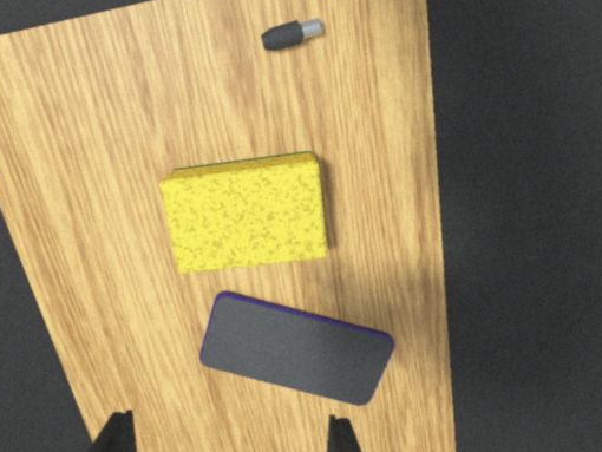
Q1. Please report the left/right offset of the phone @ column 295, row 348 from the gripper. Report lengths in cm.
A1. right 3.3

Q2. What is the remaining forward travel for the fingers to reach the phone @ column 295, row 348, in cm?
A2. 20.1

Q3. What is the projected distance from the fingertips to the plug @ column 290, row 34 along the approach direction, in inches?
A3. 7.7

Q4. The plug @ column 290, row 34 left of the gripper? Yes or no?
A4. No.

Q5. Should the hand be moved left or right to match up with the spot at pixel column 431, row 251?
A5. right

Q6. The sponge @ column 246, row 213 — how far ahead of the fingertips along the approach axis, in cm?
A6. 17.0

